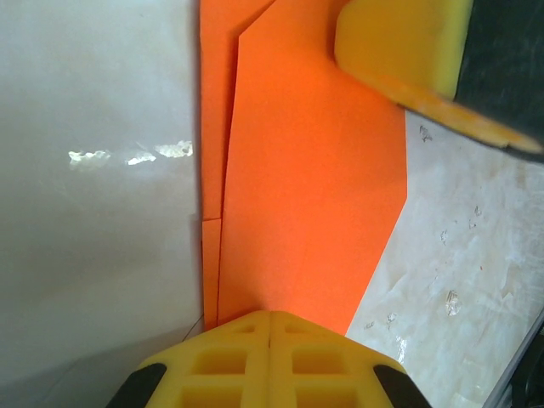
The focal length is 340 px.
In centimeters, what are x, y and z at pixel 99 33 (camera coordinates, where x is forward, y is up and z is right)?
(6.2, 3.2, -3.1)

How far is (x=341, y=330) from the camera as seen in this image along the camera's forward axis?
4.66 inches

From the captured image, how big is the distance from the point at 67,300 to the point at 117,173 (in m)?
0.03

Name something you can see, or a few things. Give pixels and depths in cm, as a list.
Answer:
- paper (306, 187): 9.9 cm

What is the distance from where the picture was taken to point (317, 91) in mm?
97

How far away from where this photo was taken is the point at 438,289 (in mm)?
170

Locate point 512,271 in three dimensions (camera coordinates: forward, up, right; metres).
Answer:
(0.254, -0.050, 0.189)

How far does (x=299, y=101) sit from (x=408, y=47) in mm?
30

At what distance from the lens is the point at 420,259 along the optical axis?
0.507 feet

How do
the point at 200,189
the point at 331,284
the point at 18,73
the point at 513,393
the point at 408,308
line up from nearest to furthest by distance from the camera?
the point at 18,73
the point at 200,189
the point at 331,284
the point at 408,308
the point at 513,393

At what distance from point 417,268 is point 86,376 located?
0.14 meters

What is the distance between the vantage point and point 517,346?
0.930ft

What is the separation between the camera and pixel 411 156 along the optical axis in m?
0.14

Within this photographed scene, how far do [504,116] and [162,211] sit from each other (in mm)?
74

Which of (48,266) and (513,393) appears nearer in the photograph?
(48,266)

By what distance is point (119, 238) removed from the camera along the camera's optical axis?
0.224ft

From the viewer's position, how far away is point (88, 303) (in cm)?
6.6
